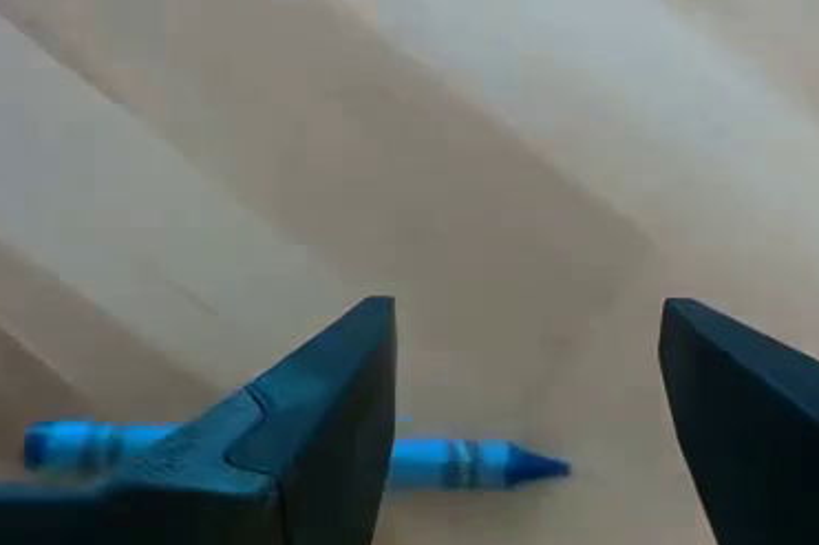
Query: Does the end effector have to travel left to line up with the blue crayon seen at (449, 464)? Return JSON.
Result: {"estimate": true}
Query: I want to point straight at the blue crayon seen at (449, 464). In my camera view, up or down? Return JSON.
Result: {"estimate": "down"}
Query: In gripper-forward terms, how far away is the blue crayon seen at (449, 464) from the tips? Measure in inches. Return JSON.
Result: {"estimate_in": 0.4}
